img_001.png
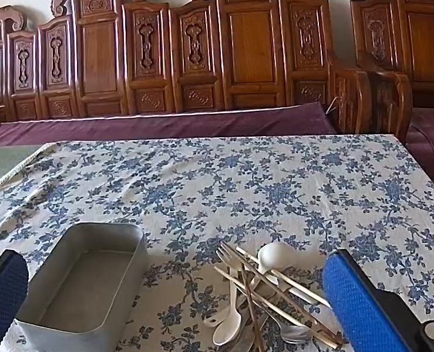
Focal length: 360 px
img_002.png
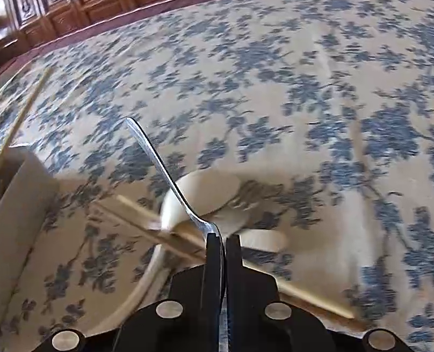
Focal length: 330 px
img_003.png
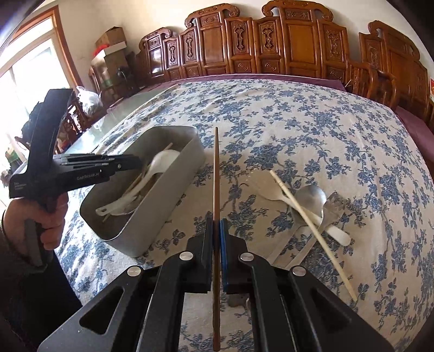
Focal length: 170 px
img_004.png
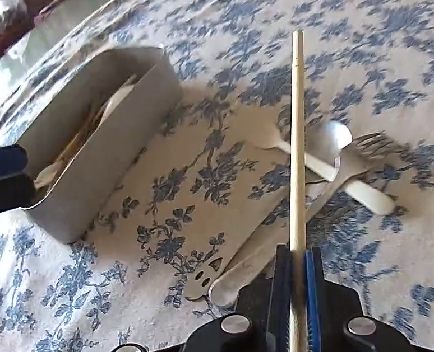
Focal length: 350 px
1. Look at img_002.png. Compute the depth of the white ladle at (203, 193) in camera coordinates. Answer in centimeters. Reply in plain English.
Roughly 22.8 centimetres.
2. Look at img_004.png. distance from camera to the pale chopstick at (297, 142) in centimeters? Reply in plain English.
Looks like 14.9 centimetres.
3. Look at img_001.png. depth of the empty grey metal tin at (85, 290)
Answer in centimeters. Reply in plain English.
That's 46.1 centimetres.
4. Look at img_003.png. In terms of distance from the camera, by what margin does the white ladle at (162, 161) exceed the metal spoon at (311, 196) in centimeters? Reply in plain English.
7.4 centimetres farther.
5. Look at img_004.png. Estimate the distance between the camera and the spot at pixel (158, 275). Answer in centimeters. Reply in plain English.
The spot at pixel (158, 275) sits about 23.4 centimetres away.
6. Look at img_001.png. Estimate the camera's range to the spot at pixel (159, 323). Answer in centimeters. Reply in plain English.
Close to 40.8 centimetres.
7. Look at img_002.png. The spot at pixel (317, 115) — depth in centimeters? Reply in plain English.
The camera is 28.0 centimetres from the spot at pixel (317, 115).
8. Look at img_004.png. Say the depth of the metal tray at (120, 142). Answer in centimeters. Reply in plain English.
It's about 29.9 centimetres away.
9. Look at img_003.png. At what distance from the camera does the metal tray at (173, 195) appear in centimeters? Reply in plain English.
Roughly 21.5 centimetres.
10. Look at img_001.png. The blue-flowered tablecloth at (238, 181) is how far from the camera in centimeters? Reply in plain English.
72.3 centimetres or so.
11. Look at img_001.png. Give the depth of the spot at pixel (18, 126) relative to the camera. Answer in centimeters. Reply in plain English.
The spot at pixel (18, 126) sits about 160.5 centimetres away.
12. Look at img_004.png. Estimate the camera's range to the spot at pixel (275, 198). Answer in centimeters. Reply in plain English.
24.2 centimetres.
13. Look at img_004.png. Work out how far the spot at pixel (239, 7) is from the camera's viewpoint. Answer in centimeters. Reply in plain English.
Around 47.4 centimetres.
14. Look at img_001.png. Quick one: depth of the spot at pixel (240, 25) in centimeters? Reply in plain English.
144.9 centimetres from the camera.
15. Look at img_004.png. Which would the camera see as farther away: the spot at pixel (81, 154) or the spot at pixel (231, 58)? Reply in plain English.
Probably the spot at pixel (231, 58).
